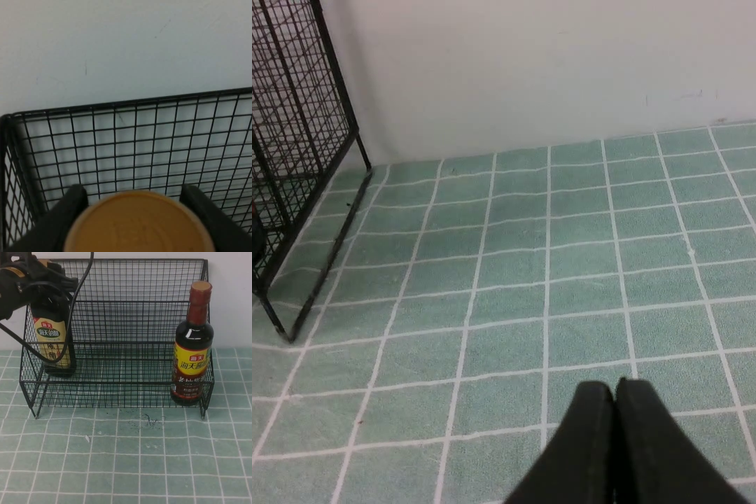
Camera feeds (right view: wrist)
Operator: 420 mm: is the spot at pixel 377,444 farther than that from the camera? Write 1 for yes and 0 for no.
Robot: 0
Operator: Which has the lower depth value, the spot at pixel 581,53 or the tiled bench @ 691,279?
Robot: tiled bench @ 691,279
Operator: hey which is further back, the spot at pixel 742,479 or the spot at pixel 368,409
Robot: spot at pixel 368,409
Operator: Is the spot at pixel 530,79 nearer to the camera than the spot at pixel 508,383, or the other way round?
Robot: spot at pixel 508,383
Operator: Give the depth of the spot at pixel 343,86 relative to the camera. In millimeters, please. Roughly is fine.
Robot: 554
